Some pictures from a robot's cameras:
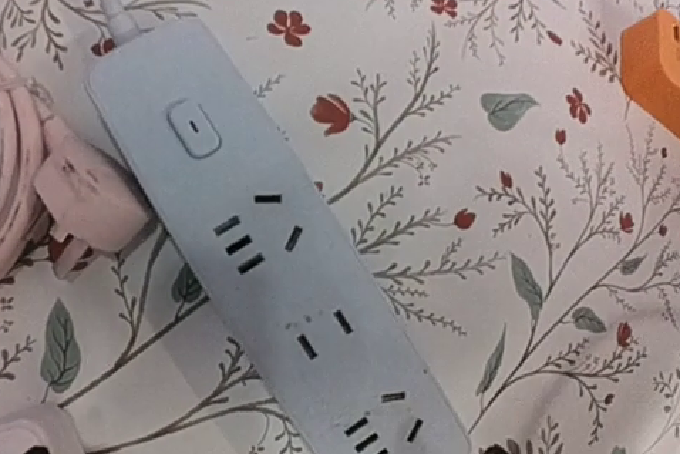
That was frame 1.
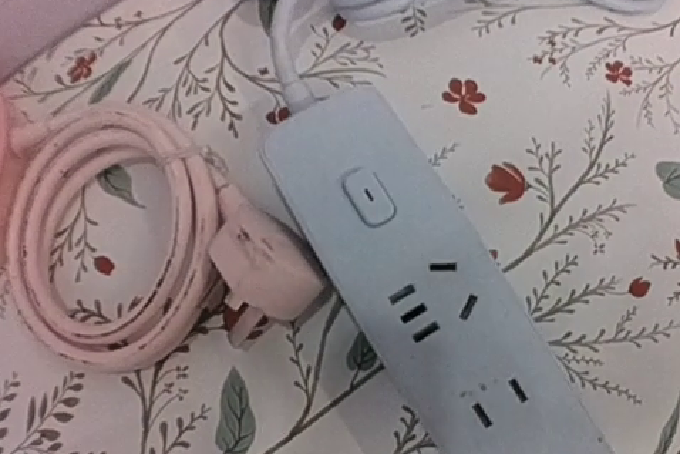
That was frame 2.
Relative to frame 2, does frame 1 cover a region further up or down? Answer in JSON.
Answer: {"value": "down"}
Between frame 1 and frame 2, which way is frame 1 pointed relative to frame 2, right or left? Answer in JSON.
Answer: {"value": "right"}
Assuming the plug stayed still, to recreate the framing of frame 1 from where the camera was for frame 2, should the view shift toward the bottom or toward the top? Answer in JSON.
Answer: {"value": "toward the bottom"}
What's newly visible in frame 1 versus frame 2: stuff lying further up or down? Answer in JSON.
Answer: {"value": "down"}
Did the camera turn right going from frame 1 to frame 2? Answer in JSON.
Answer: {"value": "no"}
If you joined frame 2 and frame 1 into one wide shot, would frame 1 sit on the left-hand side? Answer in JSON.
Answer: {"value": "no"}
